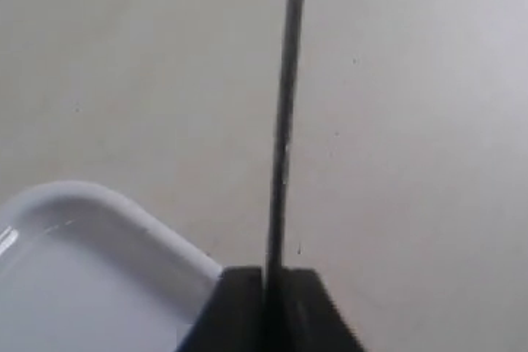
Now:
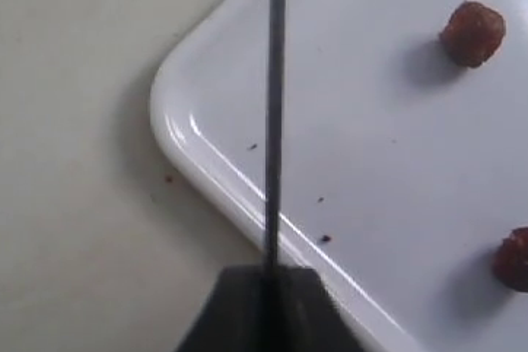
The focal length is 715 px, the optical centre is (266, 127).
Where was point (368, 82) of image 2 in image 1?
out of view
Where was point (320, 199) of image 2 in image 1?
out of view
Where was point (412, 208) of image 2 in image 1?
out of view
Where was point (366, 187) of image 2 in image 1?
out of view
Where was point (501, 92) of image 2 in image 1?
out of view
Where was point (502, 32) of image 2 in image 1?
out of view
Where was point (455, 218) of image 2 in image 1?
out of view
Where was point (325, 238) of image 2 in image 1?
out of view
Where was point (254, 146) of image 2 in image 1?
out of view
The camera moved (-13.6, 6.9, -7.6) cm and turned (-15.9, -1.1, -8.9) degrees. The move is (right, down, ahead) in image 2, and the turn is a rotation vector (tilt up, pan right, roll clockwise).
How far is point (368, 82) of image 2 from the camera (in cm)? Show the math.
In image 1: out of view, so can't triangulate
Depth by eye ≈ 30.4 cm
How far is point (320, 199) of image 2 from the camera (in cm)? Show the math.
In image 1: out of view, so can't triangulate
Depth by eye ≈ 28.8 cm
